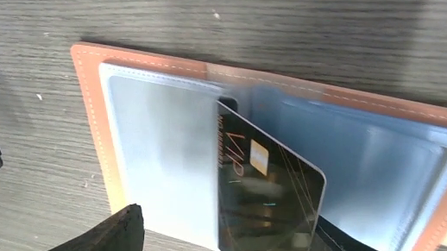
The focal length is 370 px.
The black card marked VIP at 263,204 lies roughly 0.021 m from the fingertips.
